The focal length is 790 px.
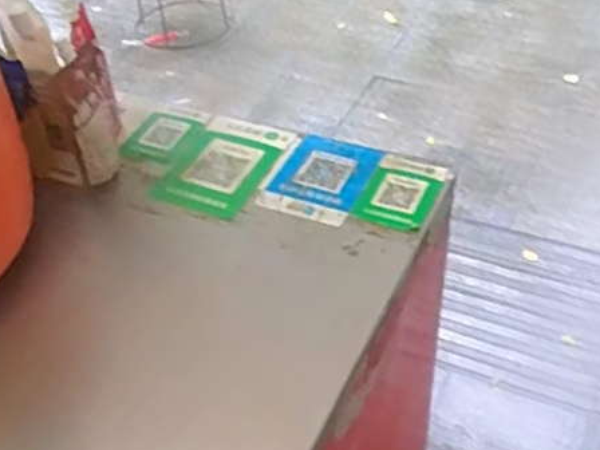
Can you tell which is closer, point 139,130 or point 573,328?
point 139,130

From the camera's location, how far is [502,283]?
2.068 metres

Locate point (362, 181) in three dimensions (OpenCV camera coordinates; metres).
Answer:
(0.076, -0.053, 0.976)

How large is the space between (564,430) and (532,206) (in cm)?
75.9

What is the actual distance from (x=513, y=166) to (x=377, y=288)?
172.2 cm

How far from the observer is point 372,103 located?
111.24 inches

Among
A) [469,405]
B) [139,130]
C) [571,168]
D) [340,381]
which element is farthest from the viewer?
[571,168]

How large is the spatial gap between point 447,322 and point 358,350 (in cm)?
121.3

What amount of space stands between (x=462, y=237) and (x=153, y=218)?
1429 mm

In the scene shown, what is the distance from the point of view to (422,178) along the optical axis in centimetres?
96.2

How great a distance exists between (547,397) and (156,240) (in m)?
1.208

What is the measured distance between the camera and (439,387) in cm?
179.1

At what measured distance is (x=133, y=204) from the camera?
95.2cm

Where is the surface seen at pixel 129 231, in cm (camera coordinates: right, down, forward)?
(-19.9, 0.7, 91.1)

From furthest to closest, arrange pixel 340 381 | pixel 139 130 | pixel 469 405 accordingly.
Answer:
pixel 469 405 > pixel 139 130 > pixel 340 381

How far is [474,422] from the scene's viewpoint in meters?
1.727

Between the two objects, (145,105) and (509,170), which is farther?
(509,170)

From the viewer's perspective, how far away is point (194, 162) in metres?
1.030

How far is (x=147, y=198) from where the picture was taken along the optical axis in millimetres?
961

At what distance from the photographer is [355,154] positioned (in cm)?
101.1

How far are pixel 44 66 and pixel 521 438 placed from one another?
4.137 feet

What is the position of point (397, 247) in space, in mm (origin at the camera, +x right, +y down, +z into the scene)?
(108, 25, 887)

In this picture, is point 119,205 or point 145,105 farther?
point 145,105
